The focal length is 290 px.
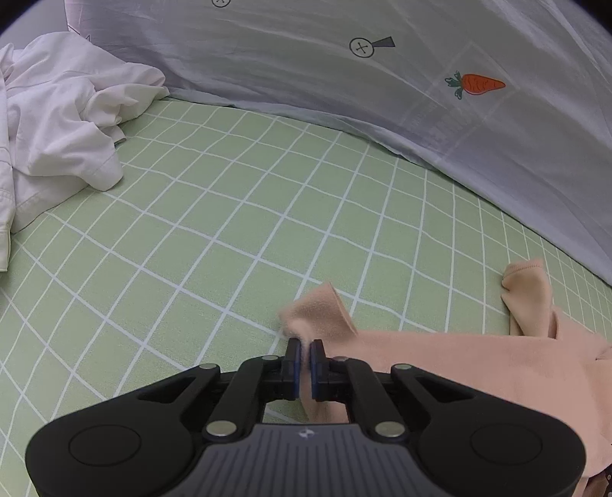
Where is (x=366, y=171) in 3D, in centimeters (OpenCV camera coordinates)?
(6.4, -11.3, 28.1)

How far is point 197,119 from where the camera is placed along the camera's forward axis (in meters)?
0.294

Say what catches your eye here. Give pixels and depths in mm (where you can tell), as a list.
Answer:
- crumpled white garment [57, 126]
- green checked sheet [214, 245]: 207 mm
- peach garment [478, 367]: 167 mm
- pale carrot-print cloth [383, 96]: 282 mm

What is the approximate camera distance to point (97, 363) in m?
0.147

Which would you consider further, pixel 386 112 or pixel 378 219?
pixel 386 112

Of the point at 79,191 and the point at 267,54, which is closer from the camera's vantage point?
the point at 79,191

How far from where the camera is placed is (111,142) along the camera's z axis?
0.677 feet

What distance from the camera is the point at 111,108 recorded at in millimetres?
229

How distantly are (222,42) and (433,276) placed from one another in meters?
0.378

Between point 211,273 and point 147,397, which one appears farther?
point 211,273

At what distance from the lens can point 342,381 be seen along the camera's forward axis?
0.097 m

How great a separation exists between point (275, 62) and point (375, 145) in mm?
166

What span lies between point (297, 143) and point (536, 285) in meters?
0.282

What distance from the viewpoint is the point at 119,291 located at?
176 millimetres

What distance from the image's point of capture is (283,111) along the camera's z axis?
1.038ft

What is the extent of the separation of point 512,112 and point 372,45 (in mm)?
185

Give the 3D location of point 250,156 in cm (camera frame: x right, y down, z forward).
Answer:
(-5.5, -12.4, 26.8)

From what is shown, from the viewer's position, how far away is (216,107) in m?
0.305
